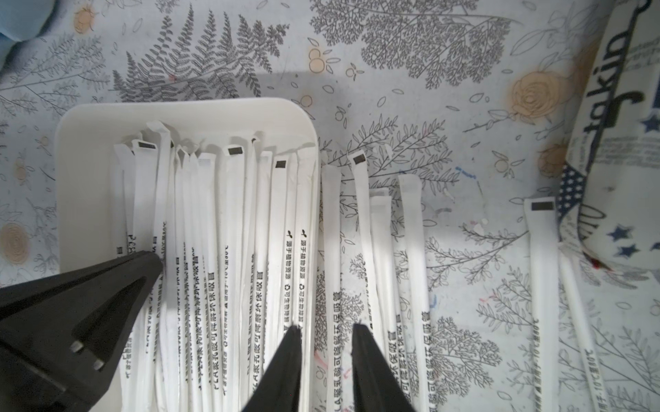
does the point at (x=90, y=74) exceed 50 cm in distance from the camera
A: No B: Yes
A

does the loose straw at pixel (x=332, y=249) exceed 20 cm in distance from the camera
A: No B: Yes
A

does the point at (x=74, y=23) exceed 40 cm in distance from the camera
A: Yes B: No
B

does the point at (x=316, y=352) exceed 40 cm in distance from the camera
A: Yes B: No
B

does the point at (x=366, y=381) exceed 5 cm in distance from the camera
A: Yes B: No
A

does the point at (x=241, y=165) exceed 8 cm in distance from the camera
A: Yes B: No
A

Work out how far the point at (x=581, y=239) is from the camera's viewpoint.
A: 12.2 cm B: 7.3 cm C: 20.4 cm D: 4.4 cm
A

